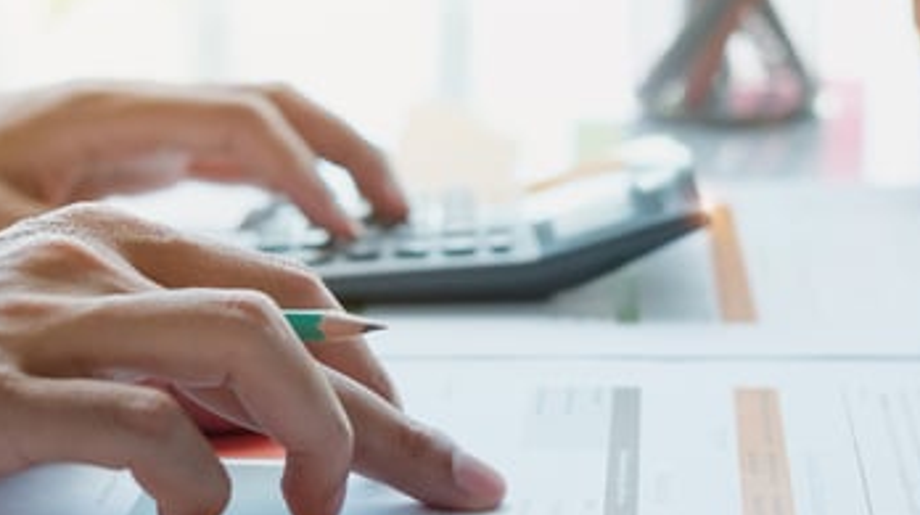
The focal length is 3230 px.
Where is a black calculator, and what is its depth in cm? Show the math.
Position in the image: (498, 239)
Endpoints: (239, 239), (704, 212)
Size in pixels = sqrt((704 - 239)^2 + (239 - 212)^2) = 466 px
True size ≈ 16.6 cm
Depth = focal length * true size / size in pixels = 3230 * 16.6 / 466 = 115.1 cm
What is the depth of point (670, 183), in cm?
116.6
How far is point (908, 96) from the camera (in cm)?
141.9
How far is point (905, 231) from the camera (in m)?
1.212
